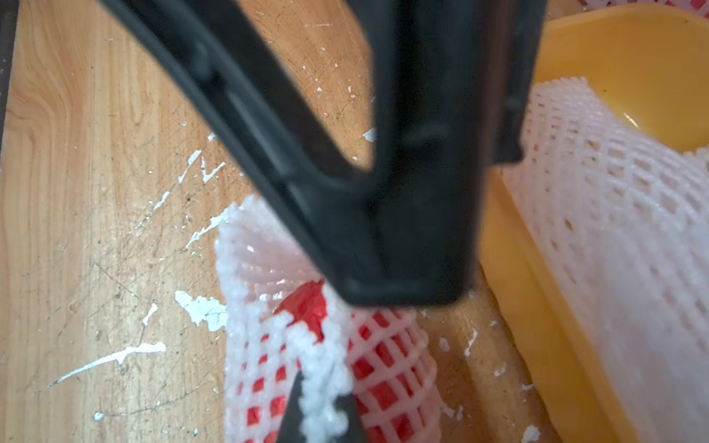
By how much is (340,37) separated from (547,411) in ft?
0.797

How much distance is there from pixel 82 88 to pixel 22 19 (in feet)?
0.270

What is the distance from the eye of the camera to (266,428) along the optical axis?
0.094m

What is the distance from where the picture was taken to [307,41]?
0.254 m

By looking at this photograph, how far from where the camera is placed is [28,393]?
0.170 metres

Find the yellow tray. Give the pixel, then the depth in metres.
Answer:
(658, 53), 0.209 metres

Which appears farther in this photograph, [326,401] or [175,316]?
[175,316]

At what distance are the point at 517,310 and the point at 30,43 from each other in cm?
34.3

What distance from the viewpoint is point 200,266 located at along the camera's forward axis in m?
0.198

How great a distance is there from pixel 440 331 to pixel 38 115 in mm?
273

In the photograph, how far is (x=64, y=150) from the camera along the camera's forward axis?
0.208 m

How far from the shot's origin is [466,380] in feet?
0.647

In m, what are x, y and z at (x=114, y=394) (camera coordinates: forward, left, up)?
(0.175, 0.116, -0.077)

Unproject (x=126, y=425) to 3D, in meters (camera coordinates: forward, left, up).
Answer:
(0.172, 0.107, -0.088)

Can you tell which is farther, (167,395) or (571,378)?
(167,395)

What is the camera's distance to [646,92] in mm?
225

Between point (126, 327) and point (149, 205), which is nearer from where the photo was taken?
point (126, 327)

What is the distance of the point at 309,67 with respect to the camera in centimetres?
24.7
